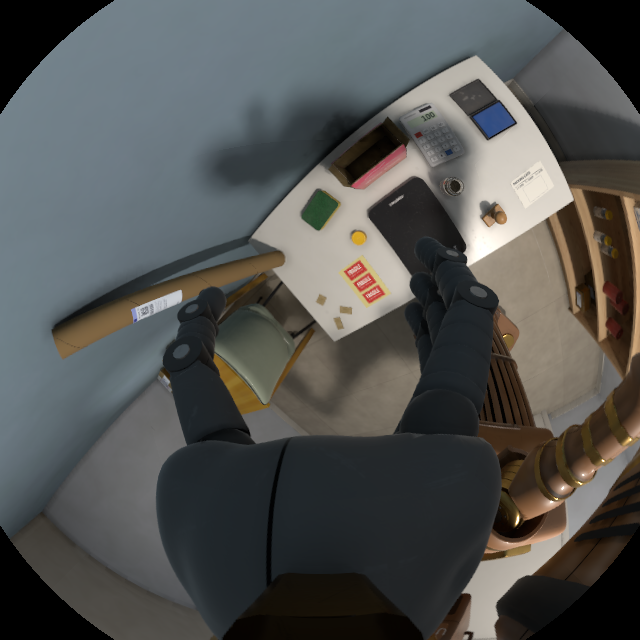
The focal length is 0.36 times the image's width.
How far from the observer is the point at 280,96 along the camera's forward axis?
0.659 feet

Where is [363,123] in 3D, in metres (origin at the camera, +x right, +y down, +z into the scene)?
(0.111, -0.504, 0.428)

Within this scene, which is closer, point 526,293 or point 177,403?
point 177,403

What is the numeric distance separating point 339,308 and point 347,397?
1.513 m

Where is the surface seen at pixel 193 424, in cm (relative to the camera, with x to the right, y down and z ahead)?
(-4.1, 3.4, 6.1)

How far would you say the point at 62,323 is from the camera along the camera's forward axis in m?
0.197

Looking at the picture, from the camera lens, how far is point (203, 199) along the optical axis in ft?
1.056

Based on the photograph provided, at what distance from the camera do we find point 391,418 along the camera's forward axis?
1970mm

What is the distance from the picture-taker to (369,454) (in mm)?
33

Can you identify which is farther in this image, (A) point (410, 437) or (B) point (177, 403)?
(B) point (177, 403)

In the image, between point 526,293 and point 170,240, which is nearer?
point 170,240

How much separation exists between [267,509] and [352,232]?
0.614 m

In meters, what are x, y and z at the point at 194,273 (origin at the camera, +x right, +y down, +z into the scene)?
(-0.258, -0.096, 0.417)

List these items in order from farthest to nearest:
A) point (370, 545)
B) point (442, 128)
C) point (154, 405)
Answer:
point (154, 405) > point (442, 128) > point (370, 545)

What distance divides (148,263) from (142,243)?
0.076 metres

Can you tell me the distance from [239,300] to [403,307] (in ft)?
4.269

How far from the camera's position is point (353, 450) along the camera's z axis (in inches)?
1.34

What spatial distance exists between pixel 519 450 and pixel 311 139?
2.458ft

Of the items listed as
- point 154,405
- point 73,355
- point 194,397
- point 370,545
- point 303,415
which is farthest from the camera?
point 303,415

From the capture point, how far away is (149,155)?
0.152 meters

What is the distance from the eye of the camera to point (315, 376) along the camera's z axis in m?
2.006

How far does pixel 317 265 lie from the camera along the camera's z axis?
659 mm

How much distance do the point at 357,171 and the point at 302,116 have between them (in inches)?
9.25
